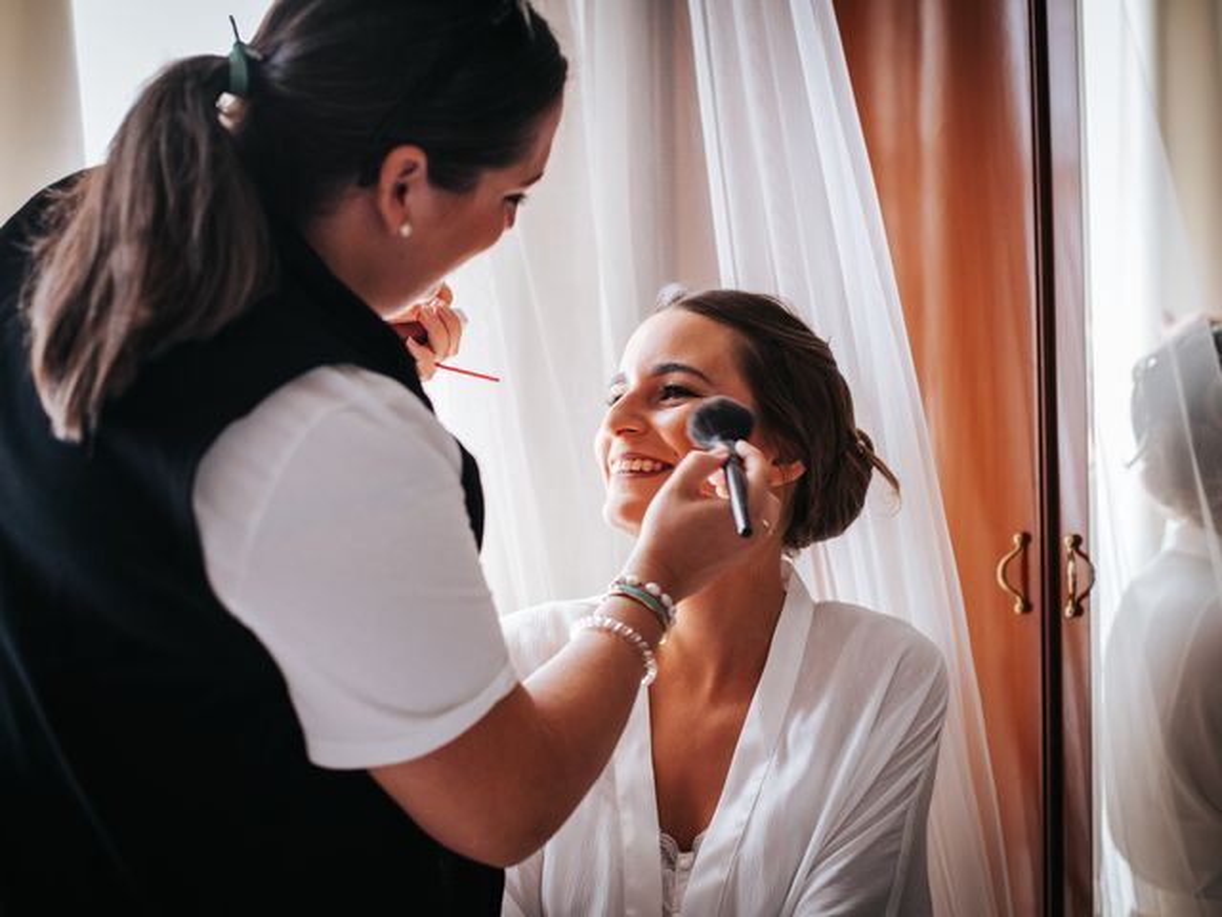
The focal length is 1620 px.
Which is closer to where the photo was taken from, the beaded bracelet at (623, 635) or the white t-shirt?
(1) the white t-shirt
(2) the beaded bracelet
=> (1)
Not the length, the width: how wide is the green hair clip?
(1) 2 cm
(2) 1 cm
=> (1)
